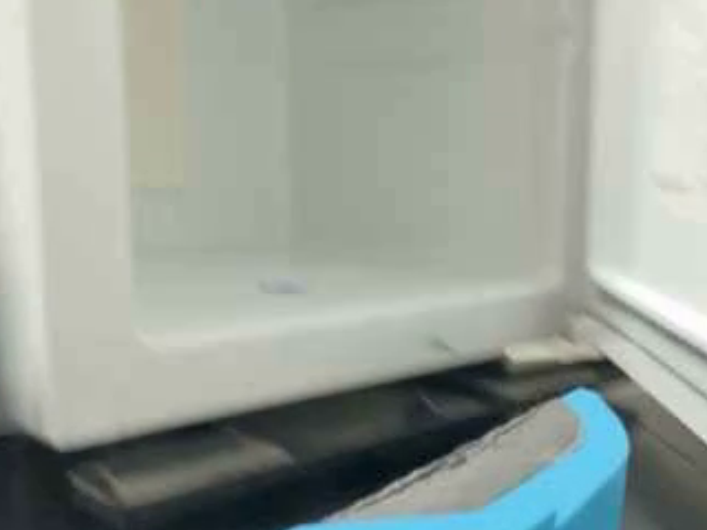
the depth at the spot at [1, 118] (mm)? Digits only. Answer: 372
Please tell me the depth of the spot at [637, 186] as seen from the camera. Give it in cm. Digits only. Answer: 44.7
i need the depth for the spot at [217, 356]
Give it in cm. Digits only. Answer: 40.6
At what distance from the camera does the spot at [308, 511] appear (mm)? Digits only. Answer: 399
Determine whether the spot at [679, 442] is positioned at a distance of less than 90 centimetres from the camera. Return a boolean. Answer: true
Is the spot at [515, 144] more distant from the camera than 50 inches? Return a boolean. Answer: false
